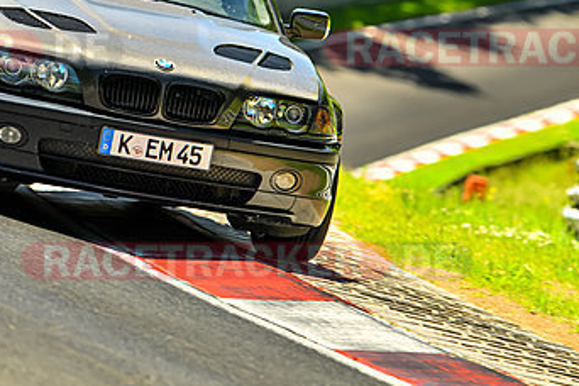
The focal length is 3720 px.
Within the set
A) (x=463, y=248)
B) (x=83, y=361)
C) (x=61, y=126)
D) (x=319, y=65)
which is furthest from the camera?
(x=319, y=65)

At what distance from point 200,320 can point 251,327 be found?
34cm

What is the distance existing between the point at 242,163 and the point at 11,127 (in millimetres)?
1281

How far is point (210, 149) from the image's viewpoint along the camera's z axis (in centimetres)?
1783

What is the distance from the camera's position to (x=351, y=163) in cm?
4652

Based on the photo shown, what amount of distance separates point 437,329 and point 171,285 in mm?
2060

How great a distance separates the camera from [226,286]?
674 inches

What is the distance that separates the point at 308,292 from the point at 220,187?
665 mm

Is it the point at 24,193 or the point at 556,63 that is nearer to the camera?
the point at 24,193

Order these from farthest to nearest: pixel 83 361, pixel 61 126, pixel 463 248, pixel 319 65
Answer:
pixel 319 65
pixel 463 248
pixel 61 126
pixel 83 361

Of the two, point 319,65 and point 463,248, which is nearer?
point 463,248

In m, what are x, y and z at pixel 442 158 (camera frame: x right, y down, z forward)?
(1.96, -0.44, 47.54)

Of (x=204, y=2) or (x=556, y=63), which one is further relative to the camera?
(x=556, y=63)

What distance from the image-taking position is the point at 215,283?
17156 millimetres

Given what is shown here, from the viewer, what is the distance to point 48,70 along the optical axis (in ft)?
57.3

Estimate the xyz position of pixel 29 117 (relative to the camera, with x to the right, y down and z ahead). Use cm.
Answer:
(-121, -35, 1736)

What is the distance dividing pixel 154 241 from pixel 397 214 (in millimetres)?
9843

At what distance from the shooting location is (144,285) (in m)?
16.3

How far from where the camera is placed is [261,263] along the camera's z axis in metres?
18.9

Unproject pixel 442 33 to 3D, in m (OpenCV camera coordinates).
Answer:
(3.16, -3.30, 76.74)

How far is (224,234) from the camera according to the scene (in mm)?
20620

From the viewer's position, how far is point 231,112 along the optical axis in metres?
17.9

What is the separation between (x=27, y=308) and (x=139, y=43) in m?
3.87
